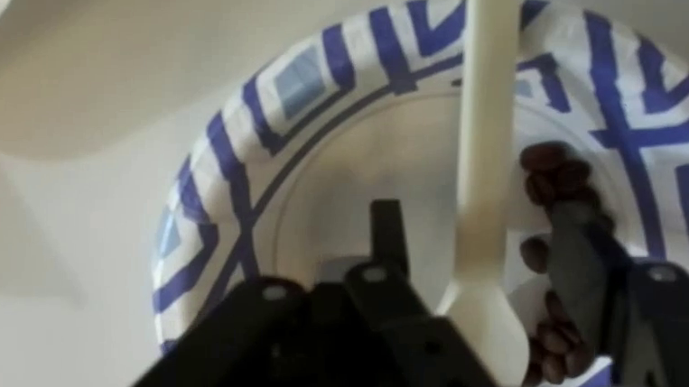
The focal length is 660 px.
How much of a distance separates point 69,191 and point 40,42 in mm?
43

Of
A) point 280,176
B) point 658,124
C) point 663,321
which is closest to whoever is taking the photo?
point 663,321

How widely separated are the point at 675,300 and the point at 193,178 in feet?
0.337

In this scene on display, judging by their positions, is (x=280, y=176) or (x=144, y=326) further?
(x=144, y=326)

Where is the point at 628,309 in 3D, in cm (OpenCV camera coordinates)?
(5.1, 2.1, 12.0)

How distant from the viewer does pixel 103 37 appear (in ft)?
0.590

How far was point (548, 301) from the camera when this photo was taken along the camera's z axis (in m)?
0.188

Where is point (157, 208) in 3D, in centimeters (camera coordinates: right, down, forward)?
(-5.4, 0.4, 19.4)

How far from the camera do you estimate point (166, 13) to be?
0.580 feet

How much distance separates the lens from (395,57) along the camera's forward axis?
149mm

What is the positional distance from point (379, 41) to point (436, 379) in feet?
0.266

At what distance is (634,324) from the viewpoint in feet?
0.370

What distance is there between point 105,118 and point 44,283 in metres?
0.056

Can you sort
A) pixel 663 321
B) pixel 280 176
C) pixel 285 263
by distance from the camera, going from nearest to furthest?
pixel 663 321 < pixel 280 176 < pixel 285 263

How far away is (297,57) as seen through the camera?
146 mm

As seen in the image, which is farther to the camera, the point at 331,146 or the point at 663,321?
the point at 331,146

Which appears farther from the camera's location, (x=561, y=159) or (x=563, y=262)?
(x=561, y=159)

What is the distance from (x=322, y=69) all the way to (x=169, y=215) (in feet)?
0.164

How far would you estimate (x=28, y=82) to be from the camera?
0.605ft

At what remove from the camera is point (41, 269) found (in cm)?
20.1

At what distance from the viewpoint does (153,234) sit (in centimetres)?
19.6

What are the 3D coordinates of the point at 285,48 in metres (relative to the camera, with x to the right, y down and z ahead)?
(-0.016, -0.039, 0.178)

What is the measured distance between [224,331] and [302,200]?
0.083m
